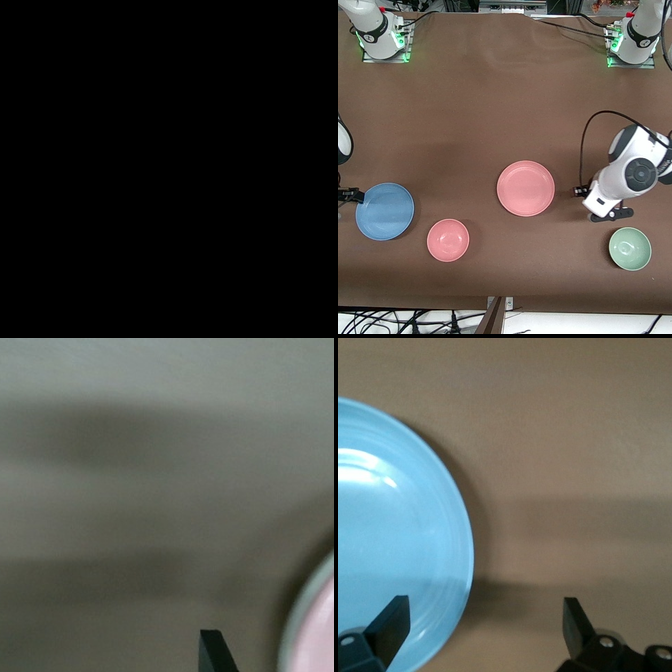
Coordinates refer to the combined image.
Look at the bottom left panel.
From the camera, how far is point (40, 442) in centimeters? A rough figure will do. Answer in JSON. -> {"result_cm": 23}
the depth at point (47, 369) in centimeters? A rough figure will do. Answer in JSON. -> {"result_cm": 22}
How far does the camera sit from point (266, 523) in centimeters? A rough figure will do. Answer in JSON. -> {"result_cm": 26}
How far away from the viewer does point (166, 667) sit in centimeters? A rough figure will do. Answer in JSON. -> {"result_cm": 28}
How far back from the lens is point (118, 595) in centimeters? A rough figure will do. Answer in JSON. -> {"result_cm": 26}
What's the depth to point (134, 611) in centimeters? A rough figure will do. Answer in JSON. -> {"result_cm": 27}
